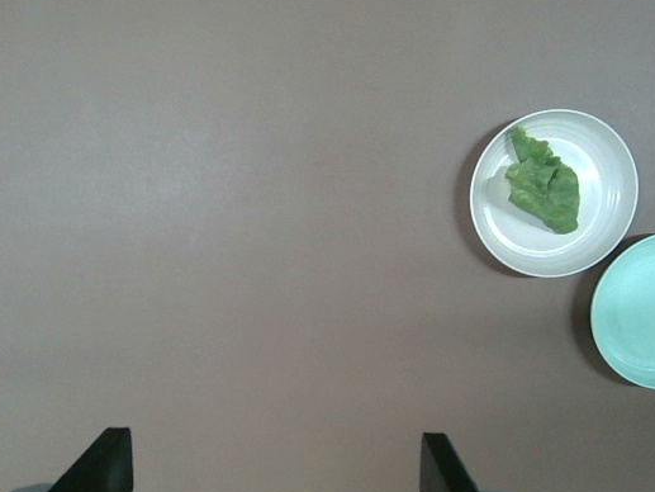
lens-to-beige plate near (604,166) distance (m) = 0.604
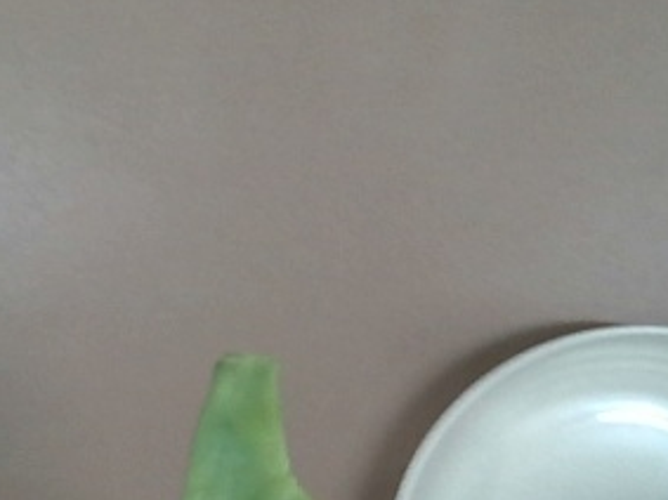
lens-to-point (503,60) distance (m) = 0.397
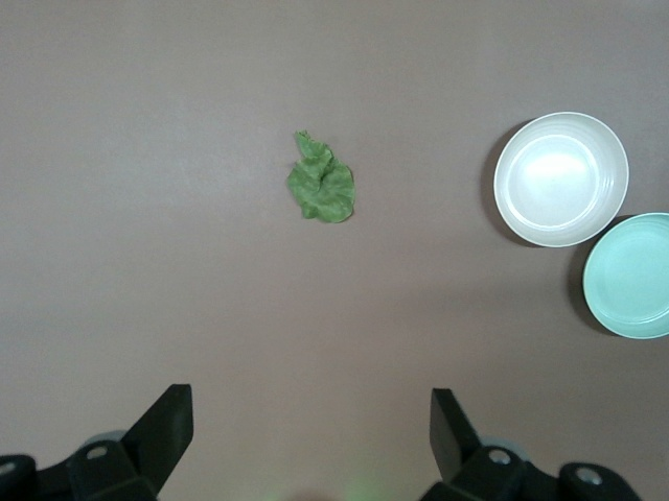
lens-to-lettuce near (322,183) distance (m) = 0.619
